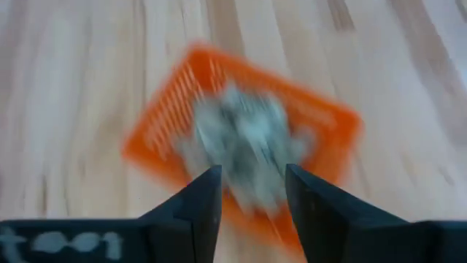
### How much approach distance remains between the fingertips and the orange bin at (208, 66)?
0.120 meters

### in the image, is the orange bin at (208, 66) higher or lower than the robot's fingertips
Higher

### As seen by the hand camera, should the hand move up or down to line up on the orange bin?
Up

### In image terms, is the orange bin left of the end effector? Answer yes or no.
Yes

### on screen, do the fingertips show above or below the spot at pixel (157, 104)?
Below

